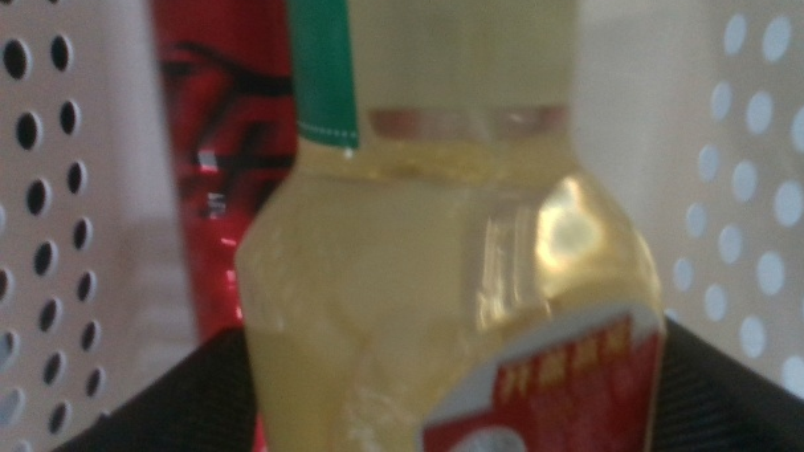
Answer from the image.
Question: The perforated dustbin seen at (782, 149): offset from the fingertips, in the hand frame?
Answer: 108 mm right, 23 mm up and 82 mm forward, gripper frame.

Question: Robot, how far are your fingertips from the yellow-liquid bottle seen at (451, 241)?
Answer: 44 mm in a straight line.

Question: fingers to the red soda can seen at (219, 134) how far
Answer: Around 118 mm, I'd say.

